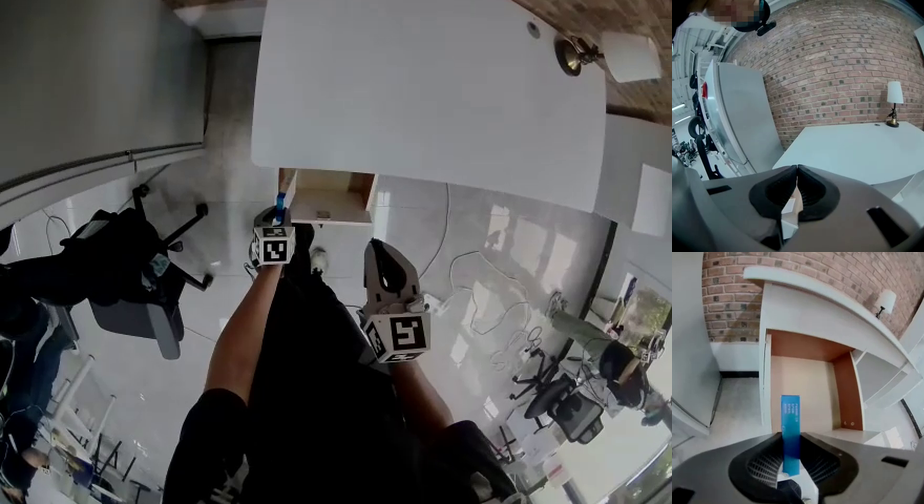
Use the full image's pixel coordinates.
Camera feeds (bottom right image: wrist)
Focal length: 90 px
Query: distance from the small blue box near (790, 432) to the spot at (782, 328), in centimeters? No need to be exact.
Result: 19 cm
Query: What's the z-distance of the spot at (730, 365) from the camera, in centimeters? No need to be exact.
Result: 75 cm
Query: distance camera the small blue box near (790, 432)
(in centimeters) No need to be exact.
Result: 9 cm
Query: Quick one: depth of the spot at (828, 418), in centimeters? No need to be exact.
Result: 32 cm
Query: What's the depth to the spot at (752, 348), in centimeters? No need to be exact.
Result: 72 cm
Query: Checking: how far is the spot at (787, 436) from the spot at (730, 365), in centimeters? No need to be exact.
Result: 91 cm
